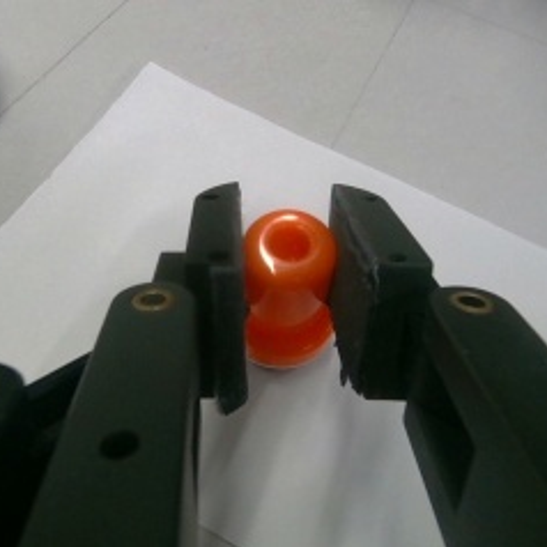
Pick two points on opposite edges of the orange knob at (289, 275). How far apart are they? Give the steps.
Physical span: about 3.4 cm
Opposite edges: (289, 210), (289, 366)
Span in pixels = 366 - 210 = 156 px
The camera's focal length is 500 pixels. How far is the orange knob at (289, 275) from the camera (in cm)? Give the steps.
Depth = focal length * physical span / span in pixels = 500 * 3.4 / 156 = 10.9 cm
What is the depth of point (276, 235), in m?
0.10
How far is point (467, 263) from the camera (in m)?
0.14
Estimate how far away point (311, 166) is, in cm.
14.9
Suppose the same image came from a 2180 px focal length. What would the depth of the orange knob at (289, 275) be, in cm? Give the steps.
Depth = focal length * physical span / span in pixels = 2180 * 3.4 / 156 = 47.5 cm
